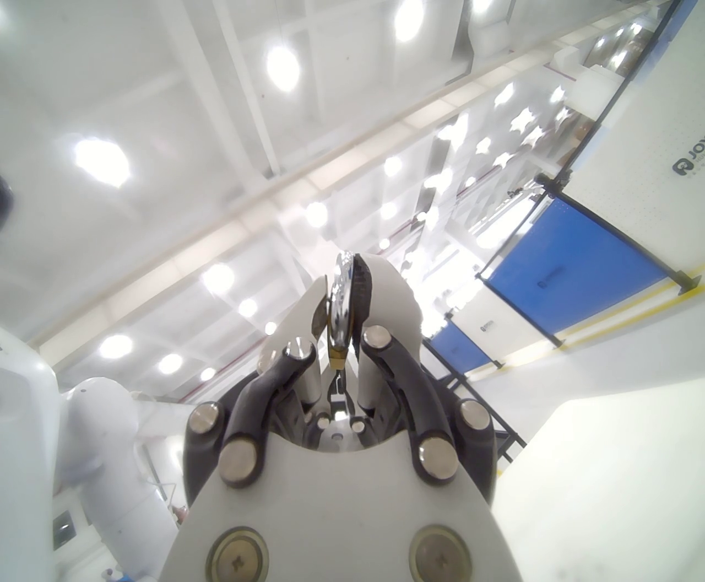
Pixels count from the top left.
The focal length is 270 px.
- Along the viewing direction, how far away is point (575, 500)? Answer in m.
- Around 0.33 meters
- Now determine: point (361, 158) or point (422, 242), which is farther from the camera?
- Point (422, 242)
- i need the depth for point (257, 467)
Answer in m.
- Around 0.06 meters
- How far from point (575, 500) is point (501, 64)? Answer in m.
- Around 6.37 meters
